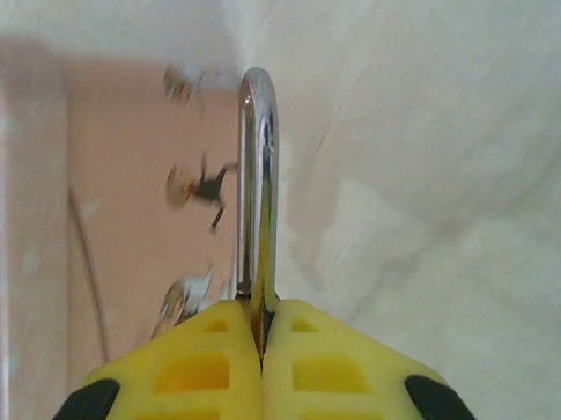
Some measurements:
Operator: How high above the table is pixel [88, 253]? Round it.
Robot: Its height is 6 cm.
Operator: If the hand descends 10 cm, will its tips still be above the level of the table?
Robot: no
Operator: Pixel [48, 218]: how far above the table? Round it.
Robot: It's 8 cm up.
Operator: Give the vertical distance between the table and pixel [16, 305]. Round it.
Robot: Its height is 8 cm.
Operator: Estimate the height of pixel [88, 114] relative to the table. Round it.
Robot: Its height is 6 cm.
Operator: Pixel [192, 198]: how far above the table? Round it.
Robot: It's 3 cm up.
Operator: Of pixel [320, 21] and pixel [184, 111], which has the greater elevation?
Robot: Pixel [184, 111] is higher.
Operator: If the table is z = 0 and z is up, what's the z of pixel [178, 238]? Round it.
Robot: It's 3 cm up.
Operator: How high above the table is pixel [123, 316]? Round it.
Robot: Its height is 5 cm.
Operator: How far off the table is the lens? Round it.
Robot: The camera is at 13 cm.
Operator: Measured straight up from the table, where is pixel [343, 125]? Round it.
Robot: It's 0 cm up.
